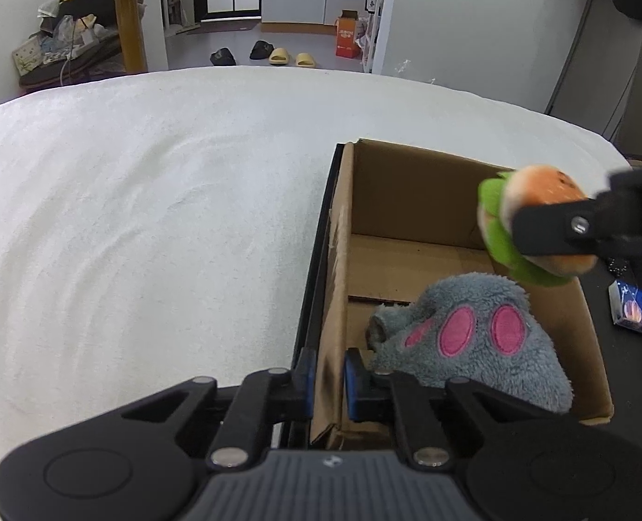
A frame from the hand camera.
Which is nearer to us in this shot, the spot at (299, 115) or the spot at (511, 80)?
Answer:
The spot at (299, 115).
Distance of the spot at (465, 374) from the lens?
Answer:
0.153 meters.
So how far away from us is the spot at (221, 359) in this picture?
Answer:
0.239 meters.
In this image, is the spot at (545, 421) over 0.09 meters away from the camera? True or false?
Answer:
False.
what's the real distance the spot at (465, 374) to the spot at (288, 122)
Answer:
0.421 meters.
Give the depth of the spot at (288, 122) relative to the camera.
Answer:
0.466 meters.
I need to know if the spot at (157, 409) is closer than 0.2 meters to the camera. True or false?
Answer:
True.
